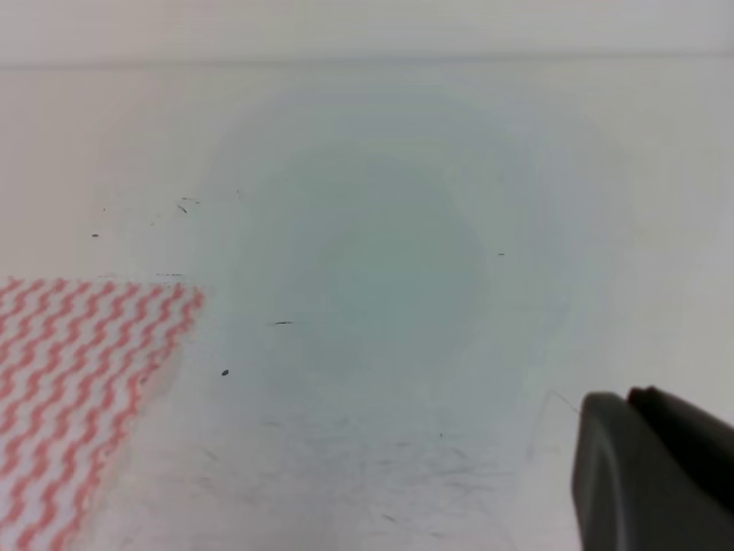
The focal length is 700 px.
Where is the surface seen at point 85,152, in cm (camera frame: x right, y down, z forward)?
(-18.8, -10.1, 49.4)

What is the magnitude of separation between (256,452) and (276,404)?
26 mm

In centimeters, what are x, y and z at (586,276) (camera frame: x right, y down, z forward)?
(12.1, -1.0, 36.5)

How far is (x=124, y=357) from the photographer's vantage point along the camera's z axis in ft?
1.077

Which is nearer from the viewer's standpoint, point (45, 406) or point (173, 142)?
point (45, 406)

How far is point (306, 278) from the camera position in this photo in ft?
1.219

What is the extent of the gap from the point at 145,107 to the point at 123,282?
0.229 meters

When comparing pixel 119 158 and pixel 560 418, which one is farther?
pixel 119 158

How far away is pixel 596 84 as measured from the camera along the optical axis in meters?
0.554

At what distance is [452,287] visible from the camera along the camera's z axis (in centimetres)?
36.1

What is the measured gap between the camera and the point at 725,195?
42.2 cm

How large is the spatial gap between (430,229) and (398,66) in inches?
9.78

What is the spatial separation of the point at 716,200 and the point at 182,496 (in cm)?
34.4

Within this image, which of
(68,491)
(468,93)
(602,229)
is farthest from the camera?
(468,93)

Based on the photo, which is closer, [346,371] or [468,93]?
[346,371]

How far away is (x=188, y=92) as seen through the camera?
1.867ft

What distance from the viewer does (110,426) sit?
296 millimetres

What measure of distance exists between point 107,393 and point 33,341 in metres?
0.057

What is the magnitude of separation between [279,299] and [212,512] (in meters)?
0.125

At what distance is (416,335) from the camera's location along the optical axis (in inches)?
13.11

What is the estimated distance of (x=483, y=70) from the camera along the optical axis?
58.6 cm

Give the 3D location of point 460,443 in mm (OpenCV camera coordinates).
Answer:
(43, 60, 282)

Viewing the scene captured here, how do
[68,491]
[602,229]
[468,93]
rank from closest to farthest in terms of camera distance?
[68,491]
[602,229]
[468,93]
